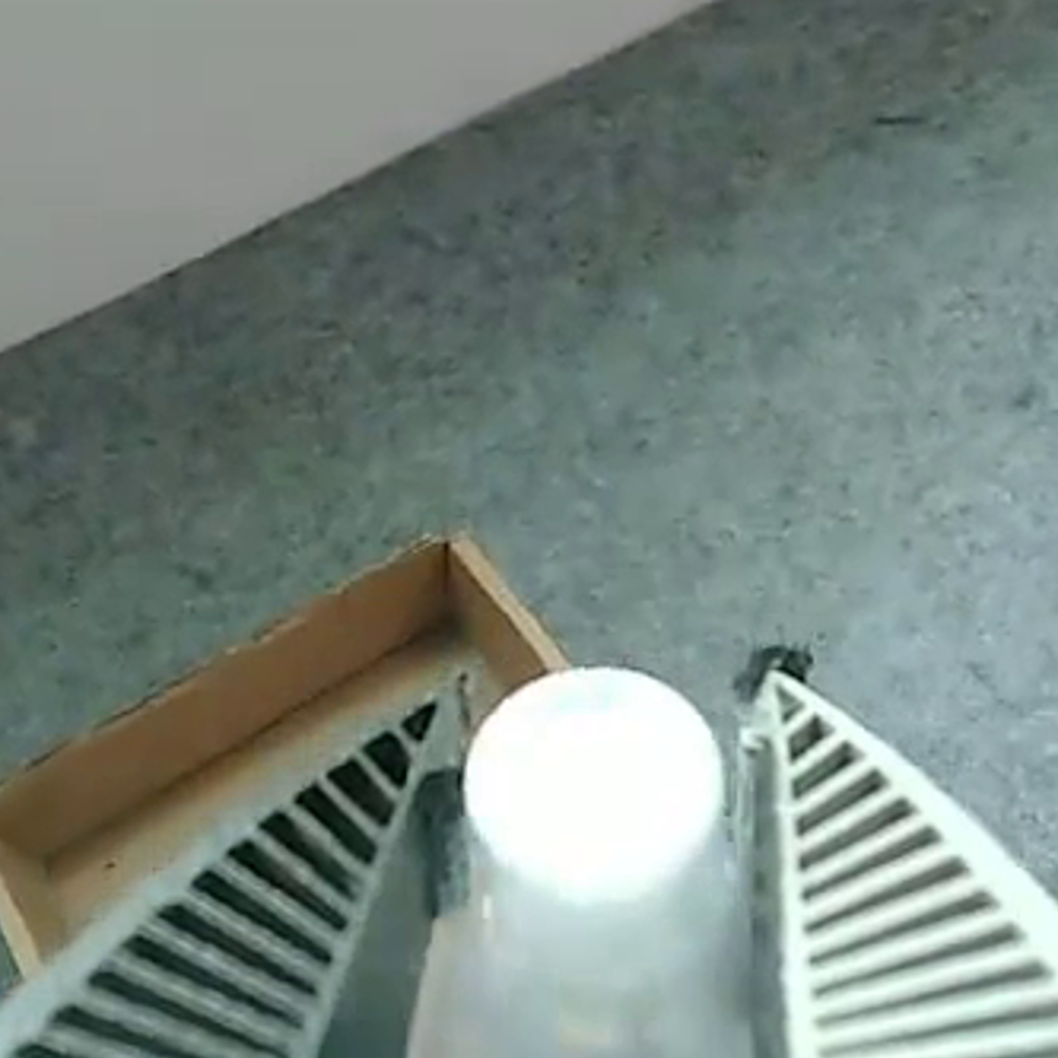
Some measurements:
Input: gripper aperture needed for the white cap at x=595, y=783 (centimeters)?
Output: I'd say 2.2 cm.
